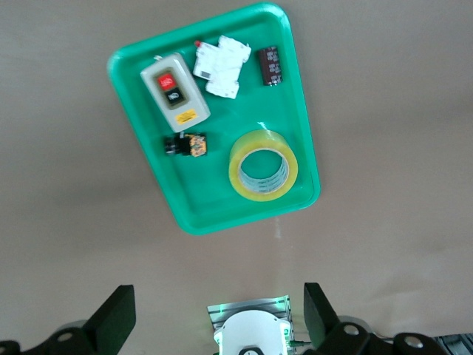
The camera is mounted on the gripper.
Euclidean distance to the tape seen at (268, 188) from fingertips: 33.5 cm
the green tray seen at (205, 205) ahead of fingertips along the approach axis: 37.7 cm
